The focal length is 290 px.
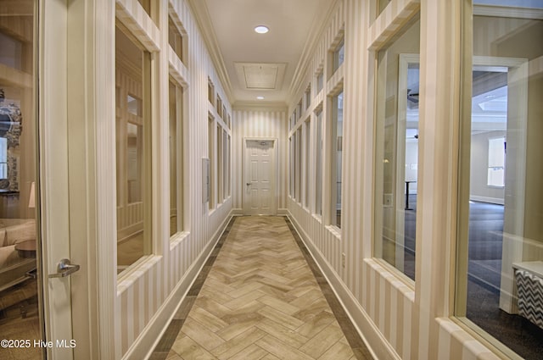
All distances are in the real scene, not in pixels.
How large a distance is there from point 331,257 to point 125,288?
2.41m

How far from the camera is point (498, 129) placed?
5.10 feet

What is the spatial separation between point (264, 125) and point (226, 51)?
12.7 ft

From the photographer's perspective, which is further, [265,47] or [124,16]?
[265,47]

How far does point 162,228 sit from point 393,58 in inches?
92.6

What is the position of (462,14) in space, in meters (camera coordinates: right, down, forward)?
(0.93, -0.81, 1.41)

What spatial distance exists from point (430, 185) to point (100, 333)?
188cm

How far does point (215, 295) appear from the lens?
3189 mm

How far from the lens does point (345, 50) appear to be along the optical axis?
9.66 ft

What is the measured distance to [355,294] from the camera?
2590 mm

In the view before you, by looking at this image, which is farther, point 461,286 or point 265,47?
point 265,47

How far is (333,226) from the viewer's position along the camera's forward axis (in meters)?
3.79

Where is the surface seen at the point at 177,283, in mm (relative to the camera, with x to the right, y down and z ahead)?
(-953, 1052, 2924)

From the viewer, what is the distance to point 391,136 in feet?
7.79

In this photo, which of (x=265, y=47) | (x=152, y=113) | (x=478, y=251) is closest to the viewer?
(x=478, y=251)

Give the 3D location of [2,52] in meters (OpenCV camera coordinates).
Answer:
(-1.02, -0.48, 1.09)

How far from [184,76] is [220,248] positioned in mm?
3049

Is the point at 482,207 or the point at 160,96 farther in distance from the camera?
the point at 160,96

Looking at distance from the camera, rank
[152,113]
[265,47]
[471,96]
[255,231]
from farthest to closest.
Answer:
[255,231] → [265,47] → [152,113] → [471,96]

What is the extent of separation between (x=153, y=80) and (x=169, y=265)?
64.0 inches

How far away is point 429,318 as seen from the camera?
1.48 m

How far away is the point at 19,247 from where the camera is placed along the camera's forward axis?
47.1 inches

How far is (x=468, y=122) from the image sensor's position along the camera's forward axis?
140cm
